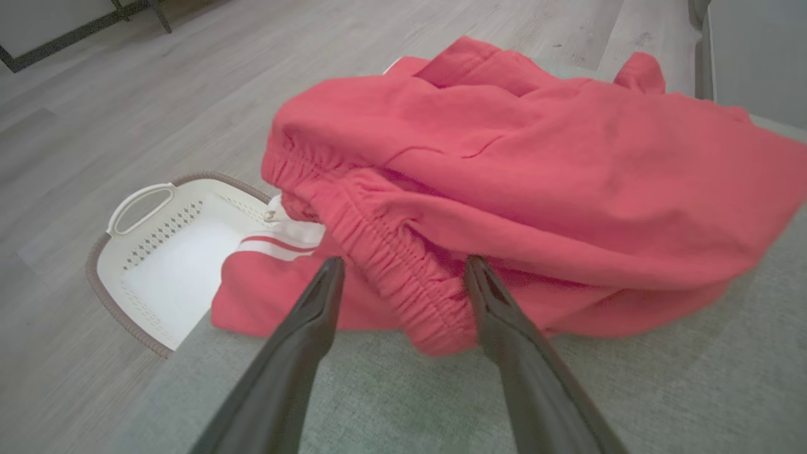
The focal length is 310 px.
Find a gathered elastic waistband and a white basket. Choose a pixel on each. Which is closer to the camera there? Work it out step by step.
Gathered elastic waistband: pixel (390, 258), depth ≈ 11.4 cm
White basket: pixel (158, 232), depth ≈ 52.7 cm
Compare the depths: 11.4 < 52.7
Closer: gathered elastic waistband
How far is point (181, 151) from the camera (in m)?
0.813
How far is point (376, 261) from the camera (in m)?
0.115
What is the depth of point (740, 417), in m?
0.118
